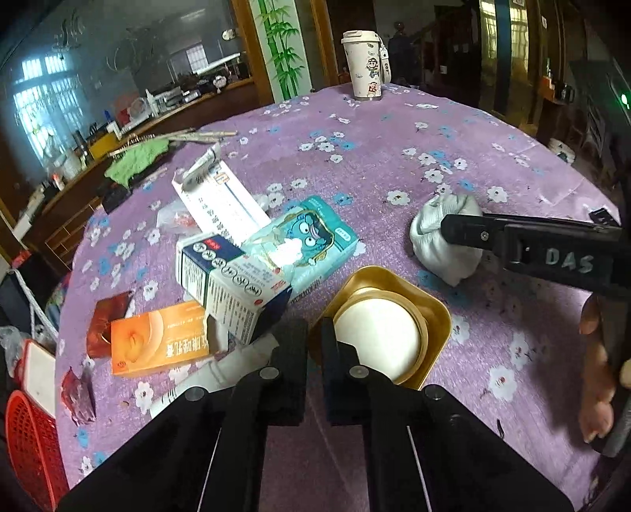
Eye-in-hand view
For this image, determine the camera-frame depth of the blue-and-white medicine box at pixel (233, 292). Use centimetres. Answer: About 12.9 cm.
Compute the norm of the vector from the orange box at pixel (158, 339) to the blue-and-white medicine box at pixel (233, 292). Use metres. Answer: About 0.079 m.
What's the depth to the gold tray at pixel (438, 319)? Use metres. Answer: About 0.114 m.
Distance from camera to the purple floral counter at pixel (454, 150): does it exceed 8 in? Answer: Yes.
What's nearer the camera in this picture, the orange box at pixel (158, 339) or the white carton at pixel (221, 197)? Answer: The orange box.
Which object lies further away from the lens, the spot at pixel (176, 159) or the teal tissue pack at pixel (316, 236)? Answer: The spot at pixel (176, 159).
